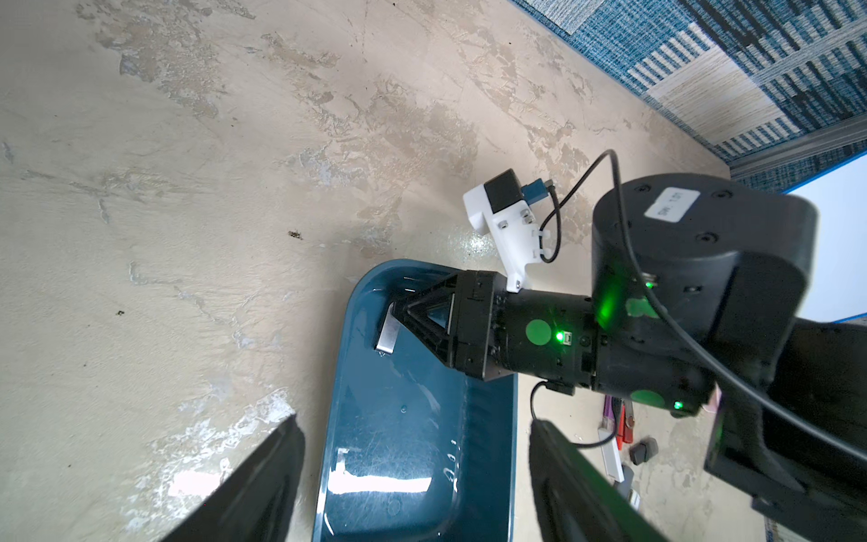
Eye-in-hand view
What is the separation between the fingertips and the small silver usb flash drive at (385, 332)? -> The small silver usb flash drive at (385, 332) is 7.6 inches away.
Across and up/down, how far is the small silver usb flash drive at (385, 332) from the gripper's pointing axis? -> Aligning the claw with the small silver usb flash drive at (385, 332) in the gripper frame takes 1.3 inches to the left and 3.7 inches down.
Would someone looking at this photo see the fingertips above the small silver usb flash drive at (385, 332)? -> No.
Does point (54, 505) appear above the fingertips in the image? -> No.
